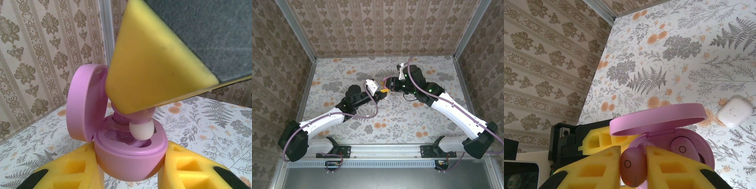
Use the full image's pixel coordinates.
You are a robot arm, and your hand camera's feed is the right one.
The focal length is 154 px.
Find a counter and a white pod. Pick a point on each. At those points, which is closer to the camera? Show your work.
Counter: at (693, 59), depth ≈ 42.1 cm
White pod: at (736, 112), depth ≈ 30.1 cm
Depths: 30.1 < 42.1
Answer: white pod
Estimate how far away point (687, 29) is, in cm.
46.4
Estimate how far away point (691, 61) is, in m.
0.422
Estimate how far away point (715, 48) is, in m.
0.392
